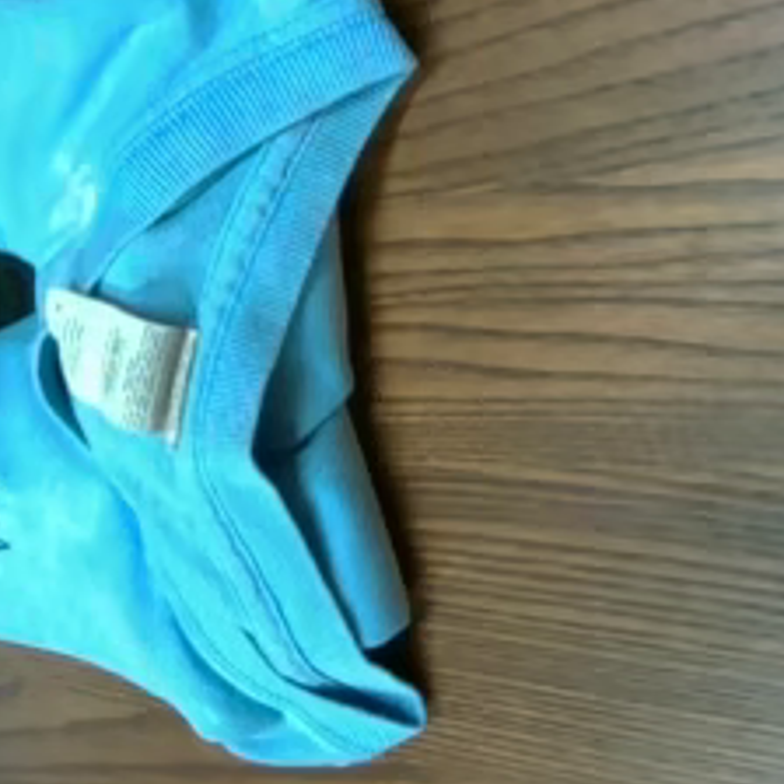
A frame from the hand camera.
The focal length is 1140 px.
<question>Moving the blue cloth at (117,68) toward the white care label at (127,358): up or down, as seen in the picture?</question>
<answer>down</answer>
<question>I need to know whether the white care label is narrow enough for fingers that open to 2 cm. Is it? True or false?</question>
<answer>false</answer>
